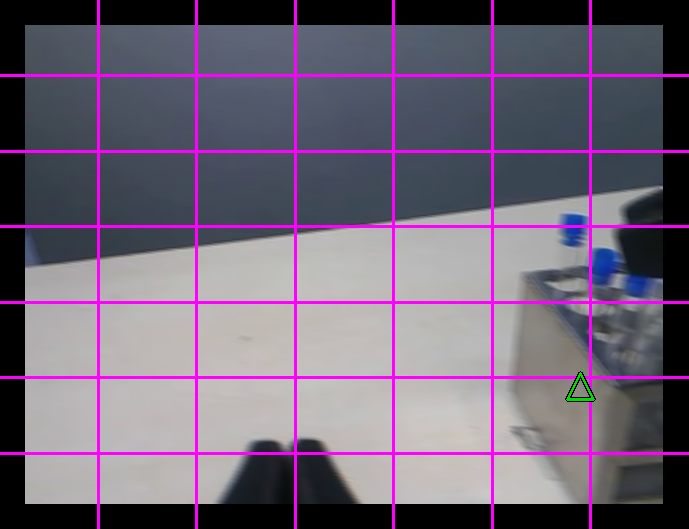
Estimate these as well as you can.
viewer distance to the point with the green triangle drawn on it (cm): 35
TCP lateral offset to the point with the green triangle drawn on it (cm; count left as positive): -16
